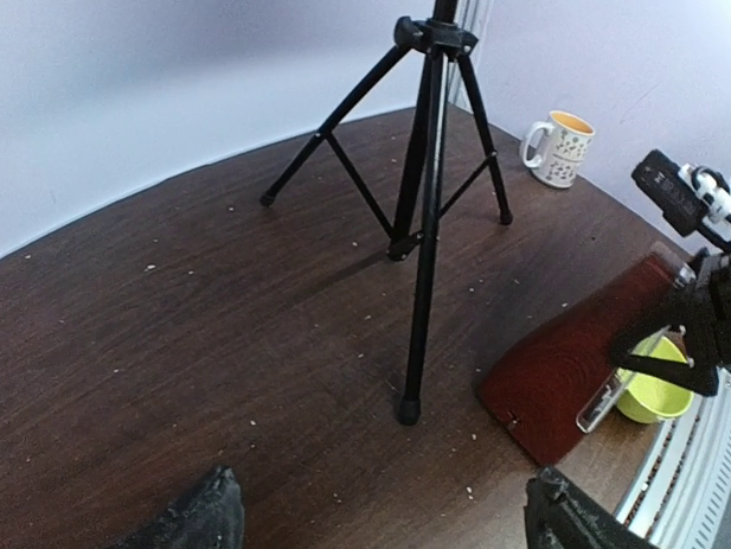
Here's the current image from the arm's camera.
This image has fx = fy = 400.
**Question:** Compare the spot at pixel (435, 339) with the spot at pixel (295, 119): which one is closer to the camera?
**Answer:** the spot at pixel (435, 339)

**Question:** Looking at this photo, what's the depth of the spot at pixel (268, 399)? Roughly is fine. Don't use digits.
**Answer:** three hundred thirty-eight millimetres

**Question:** The spot at pixel (690, 74) or the spot at pixel (81, 431): which one is farther away from the camera?
**Answer:** the spot at pixel (690, 74)

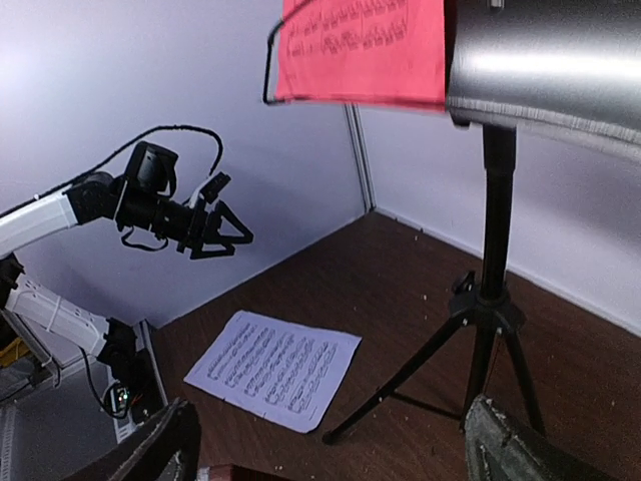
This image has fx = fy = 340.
**Question:** Compare the spot at pixel (434, 265) with the spot at pixel (323, 142): which one is closer to the camera?
**Answer:** the spot at pixel (434, 265)

**Question:** Looking at this photo, what's the depth of the spot at pixel (90, 444)? Roughly is fine. Don't use digits.
**Answer:** four hundred sixty-three millimetres

**Question:** The spot at pixel (264, 259) or the spot at pixel (97, 352): which one is farther away from the camera?
**Answer:** the spot at pixel (264, 259)

